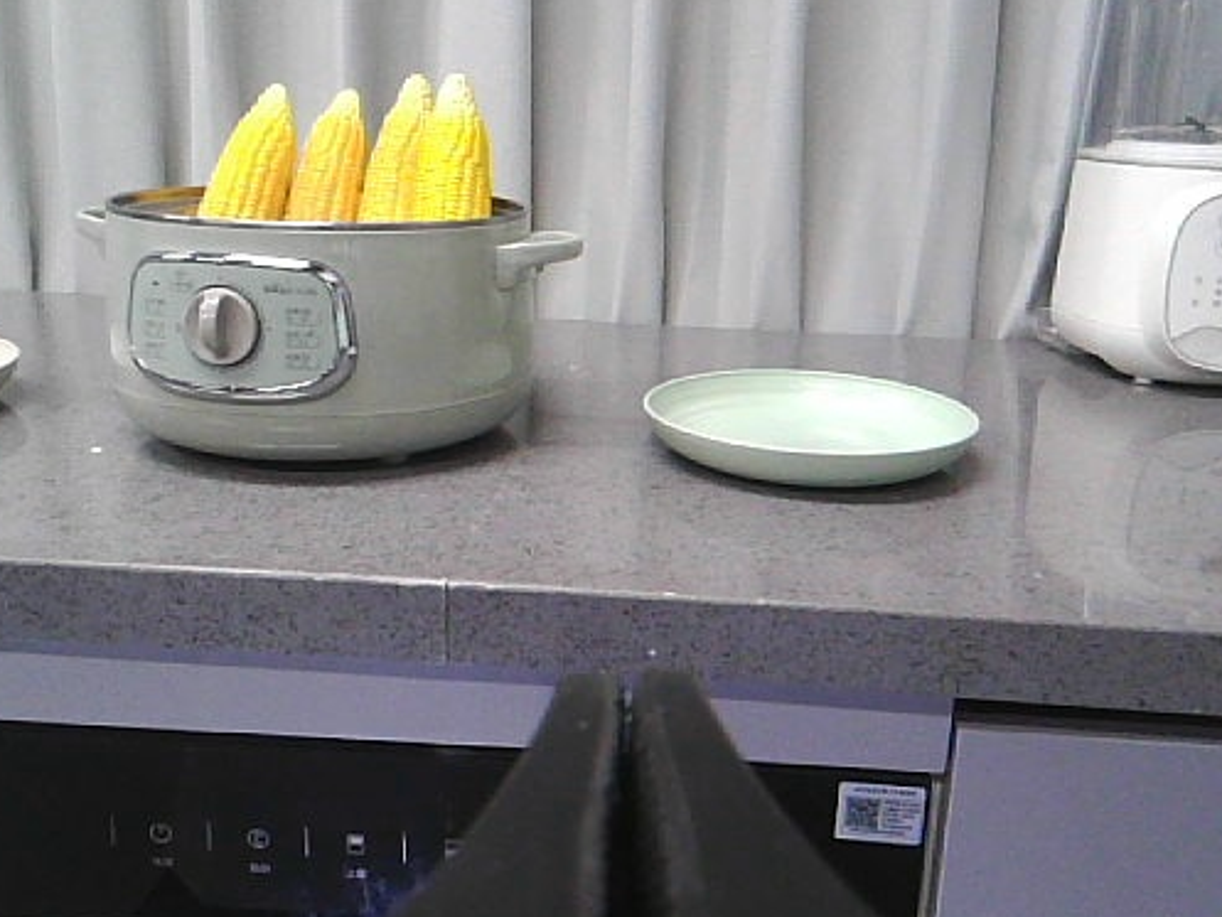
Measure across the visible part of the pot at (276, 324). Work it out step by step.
Real size ≈ 22.8 cm
Opposite edges: (112, 318), (532, 335)
Apparent size = √((532 - 112)² + (335 - 318)²) = 420 px
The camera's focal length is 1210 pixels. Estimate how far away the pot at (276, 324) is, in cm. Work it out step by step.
Depth = focal length × real size / apparent size = 1210 × 22.8 / 420 = 65.7 cm
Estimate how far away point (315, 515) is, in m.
0.606
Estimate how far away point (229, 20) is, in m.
1.085
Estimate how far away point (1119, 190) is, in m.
0.936
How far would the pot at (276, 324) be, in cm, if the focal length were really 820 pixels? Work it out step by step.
Depth = focal length × real size / apparent size = 820 × 22.8 / 420 = 44.5 cm
